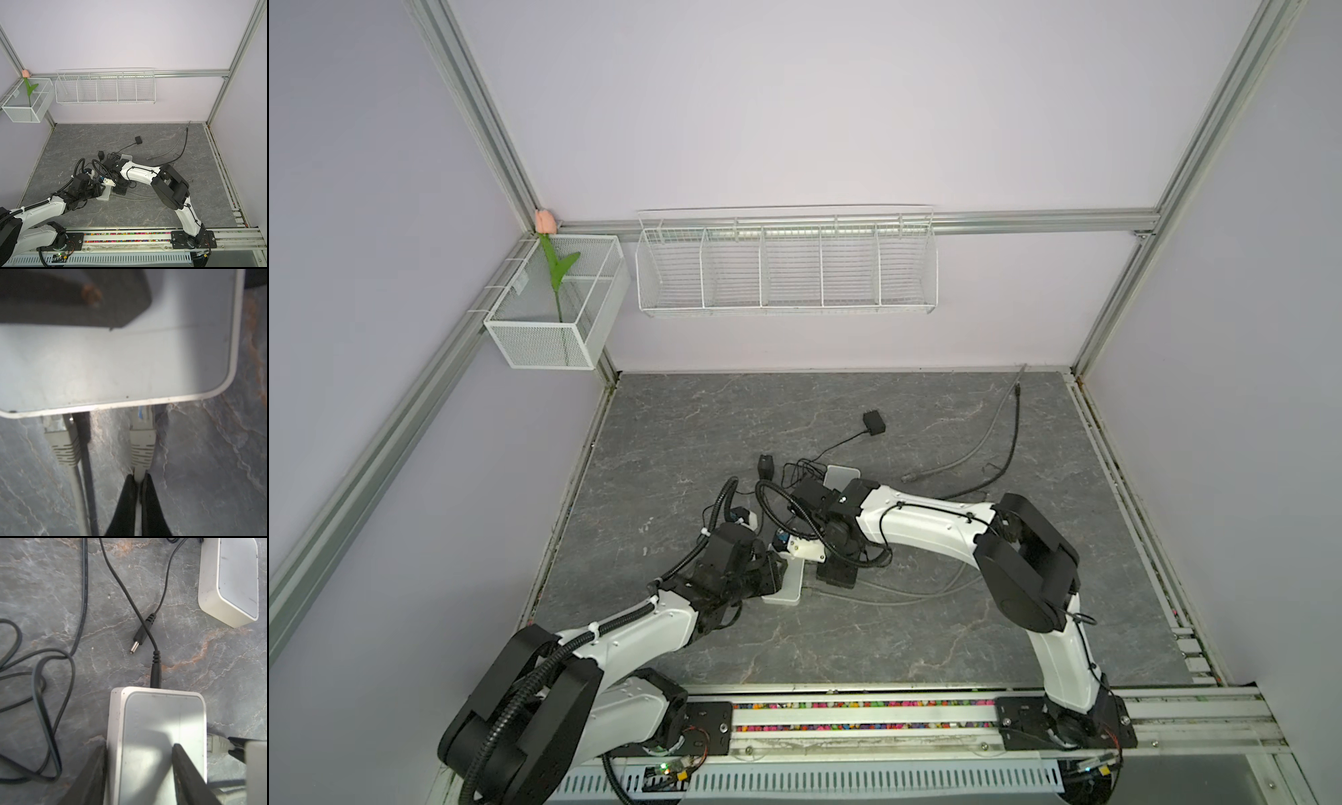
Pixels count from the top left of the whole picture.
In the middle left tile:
1. From the camera's point of view, is the dark strip at x=86, y=454 more than 0.042 meters away? Write 1 for yes and 0 for no.
1
2. Of the two, point x=99, y=485 and point x=50, y=412, which is closest to the camera?
Point x=50, y=412, it seems.
3. Measure the straight-line distance from point x=99, y=485 to point x=81, y=435. A rough figure will do.
Roughly 0.04 meters in a straight line.
4. From where this photo was taken, how far away is point x=235, y=408? A rough figure will do.
Roughly 0.08 meters from the viewpoint.
5. If you measured from the camera, would point x=241, y=456 or point x=260, y=341 be closer?
Point x=260, y=341 is closest.
6. I need to know: is point x=81, y=435 over 0.14 meters from the camera? Write 1 for yes and 0 for no.
0
